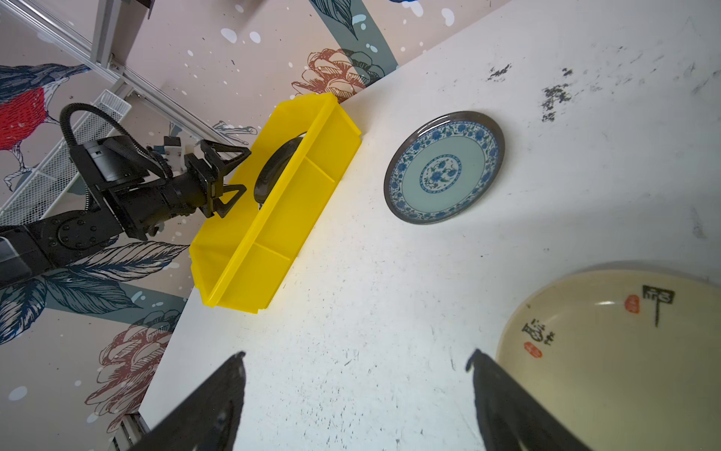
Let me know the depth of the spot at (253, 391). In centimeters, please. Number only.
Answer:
37.0
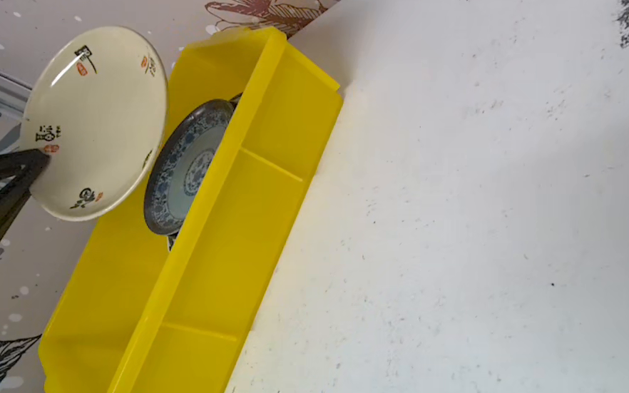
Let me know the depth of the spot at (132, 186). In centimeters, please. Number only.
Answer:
41.4
